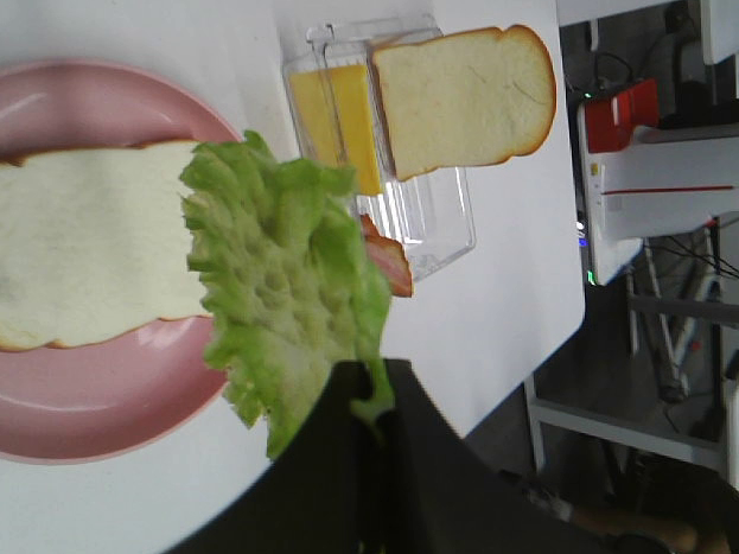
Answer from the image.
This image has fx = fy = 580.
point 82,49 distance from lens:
318 mm
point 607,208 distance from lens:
1844 mm
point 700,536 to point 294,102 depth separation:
1588 mm
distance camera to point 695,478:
2197 mm
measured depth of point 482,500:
72 mm
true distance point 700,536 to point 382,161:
2097 mm
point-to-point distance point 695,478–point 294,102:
2335 mm
